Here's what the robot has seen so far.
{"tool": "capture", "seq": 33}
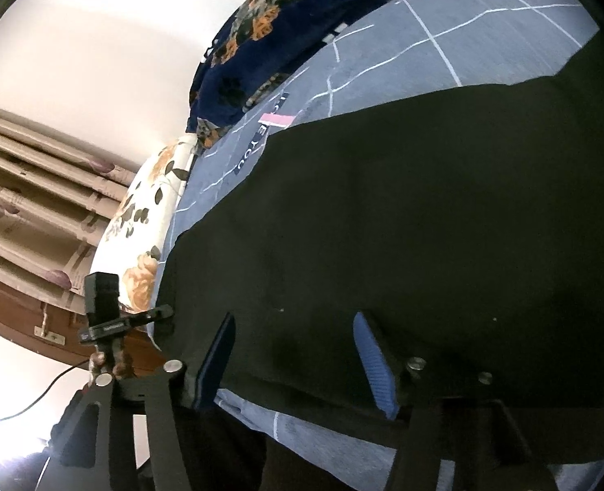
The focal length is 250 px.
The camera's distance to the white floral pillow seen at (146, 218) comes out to 0.653 m.
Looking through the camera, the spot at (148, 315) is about 0.304 m away.
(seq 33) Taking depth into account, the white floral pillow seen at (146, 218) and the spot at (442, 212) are 0.771 m apart.
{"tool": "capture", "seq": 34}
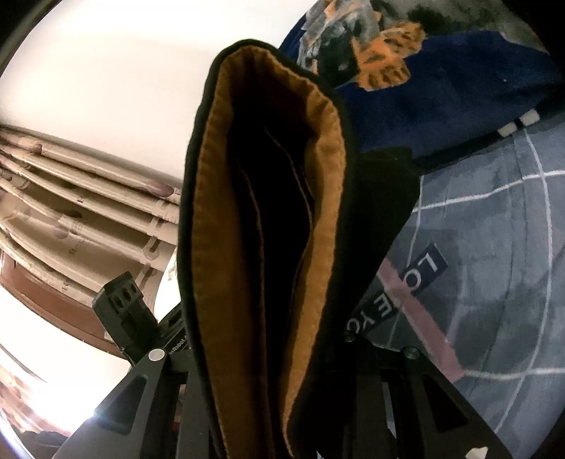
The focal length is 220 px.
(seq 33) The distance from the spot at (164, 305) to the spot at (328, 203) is 0.296 m.
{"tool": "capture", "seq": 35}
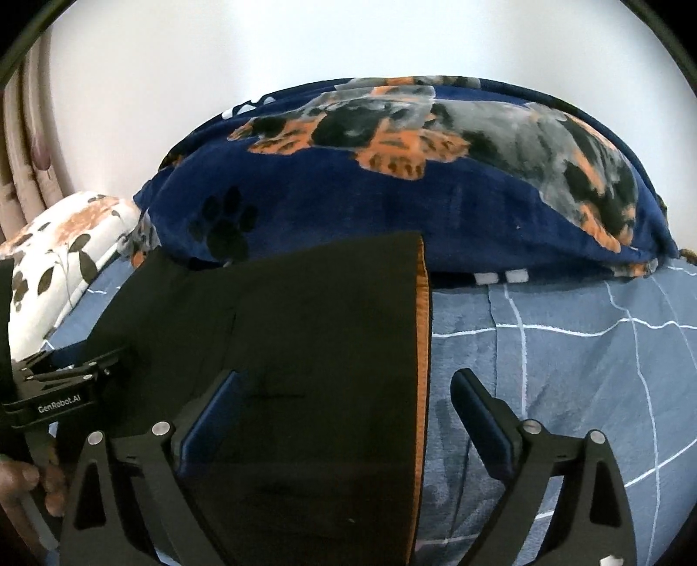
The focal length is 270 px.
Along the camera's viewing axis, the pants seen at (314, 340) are 0.117 m out.
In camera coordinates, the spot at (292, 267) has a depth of 0.153 m.
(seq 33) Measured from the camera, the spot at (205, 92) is 0.463 m away.
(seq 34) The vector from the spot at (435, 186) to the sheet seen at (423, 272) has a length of 0.071 m.
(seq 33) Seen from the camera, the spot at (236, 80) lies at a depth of 0.397 m.
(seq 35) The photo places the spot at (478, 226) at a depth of 0.166 m.
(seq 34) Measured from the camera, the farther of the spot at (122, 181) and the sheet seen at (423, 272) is the spot at (122, 181).
